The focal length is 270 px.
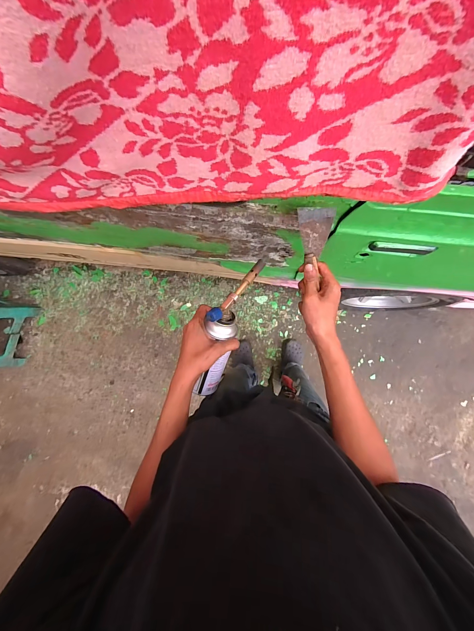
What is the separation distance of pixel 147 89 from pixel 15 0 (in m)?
0.113

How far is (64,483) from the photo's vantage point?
1.416 meters

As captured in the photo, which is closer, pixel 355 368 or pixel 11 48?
pixel 11 48

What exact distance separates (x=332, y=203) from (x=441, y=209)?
173mm

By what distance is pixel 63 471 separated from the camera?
142.9 centimetres

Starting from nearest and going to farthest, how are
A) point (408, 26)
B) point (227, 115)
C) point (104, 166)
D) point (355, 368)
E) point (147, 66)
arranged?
1. point (408, 26)
2. point (147, 66)
3. point (227, 115)
4. point (104, 166)
5. point (355, 368)

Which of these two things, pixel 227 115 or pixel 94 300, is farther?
pixel 94 300

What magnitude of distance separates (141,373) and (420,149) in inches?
54.92

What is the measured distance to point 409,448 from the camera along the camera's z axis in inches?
54.19

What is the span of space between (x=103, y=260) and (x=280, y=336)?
866mm

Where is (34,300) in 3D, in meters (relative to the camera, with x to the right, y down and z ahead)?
(-1.059, -0.077, 1.436)

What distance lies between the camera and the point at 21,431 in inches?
56.04

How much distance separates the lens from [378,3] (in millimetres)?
199

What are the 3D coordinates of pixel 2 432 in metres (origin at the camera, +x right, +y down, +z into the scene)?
(-1.224, 0.609, 1.429)

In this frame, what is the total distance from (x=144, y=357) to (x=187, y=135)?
4.058ft

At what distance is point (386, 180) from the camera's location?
363mm

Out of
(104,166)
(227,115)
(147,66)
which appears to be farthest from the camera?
(104,166)

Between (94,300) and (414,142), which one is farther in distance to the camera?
(94,300)

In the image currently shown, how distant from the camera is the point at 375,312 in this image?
54.30 inches

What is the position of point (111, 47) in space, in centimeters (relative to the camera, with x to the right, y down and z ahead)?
(-11.1, -23.8, 24.3)

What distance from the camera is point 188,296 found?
4.667 feet

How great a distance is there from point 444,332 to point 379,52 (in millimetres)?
1508

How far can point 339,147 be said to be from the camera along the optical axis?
0.323 metres
